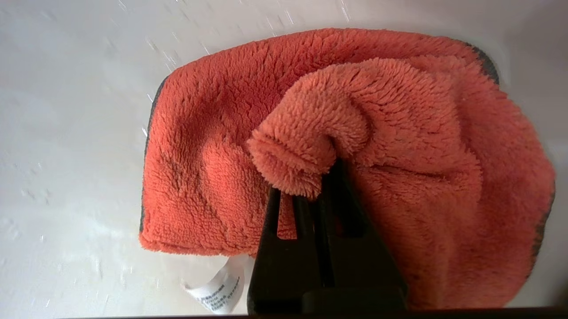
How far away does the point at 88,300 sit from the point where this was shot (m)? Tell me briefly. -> The distance from the camera to the point at 88,300 is 0.165m.
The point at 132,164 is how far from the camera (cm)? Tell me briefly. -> The camera sees the point at 132,164 at a depth of 14.7cm.
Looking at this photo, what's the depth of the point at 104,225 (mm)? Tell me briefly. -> The point at 104,225 has a depth from the camera of 155mm.
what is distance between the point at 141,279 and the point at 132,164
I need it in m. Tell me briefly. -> The real-world distance between the point at 141,279 and the point at 132,164 is approximately 0.067m.
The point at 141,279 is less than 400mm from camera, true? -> yep
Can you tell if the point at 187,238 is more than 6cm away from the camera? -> yep
